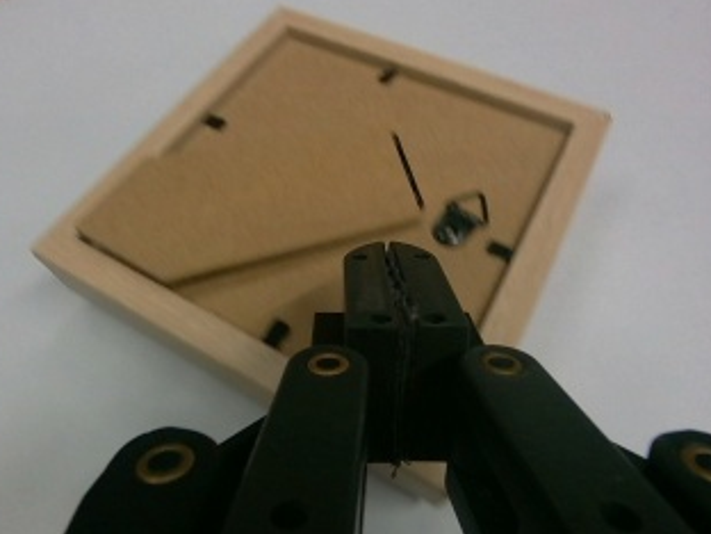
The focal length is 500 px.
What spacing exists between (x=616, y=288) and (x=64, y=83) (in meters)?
0.228

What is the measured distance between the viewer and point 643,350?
14.5 centimetres

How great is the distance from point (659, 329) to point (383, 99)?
11.0 centimetres

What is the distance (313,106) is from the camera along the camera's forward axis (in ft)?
0.534

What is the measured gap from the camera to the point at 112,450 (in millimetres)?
131

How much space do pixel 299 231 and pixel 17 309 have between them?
9.9cm

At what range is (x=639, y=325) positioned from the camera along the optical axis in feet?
0.488

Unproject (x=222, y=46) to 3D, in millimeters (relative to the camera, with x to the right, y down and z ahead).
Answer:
(-59, -97, 217)

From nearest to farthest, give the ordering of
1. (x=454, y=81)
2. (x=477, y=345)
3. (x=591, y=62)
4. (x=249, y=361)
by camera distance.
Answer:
(x=477, y=345) → (x=249, y=361) → (x=454, y=81) → (x=591, y=62)

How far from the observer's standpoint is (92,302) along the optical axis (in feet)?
0.499

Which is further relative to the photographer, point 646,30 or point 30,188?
point 646,30

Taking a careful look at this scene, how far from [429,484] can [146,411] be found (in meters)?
0.082

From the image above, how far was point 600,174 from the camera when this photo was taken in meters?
0.178

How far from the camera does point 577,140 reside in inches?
6.06

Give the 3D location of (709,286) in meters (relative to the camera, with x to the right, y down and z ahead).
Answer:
(0.109, 0.006, 0.155)

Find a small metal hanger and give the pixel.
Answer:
(461, 220)

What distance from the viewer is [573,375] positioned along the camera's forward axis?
0.463 feet

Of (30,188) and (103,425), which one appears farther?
(30,188)
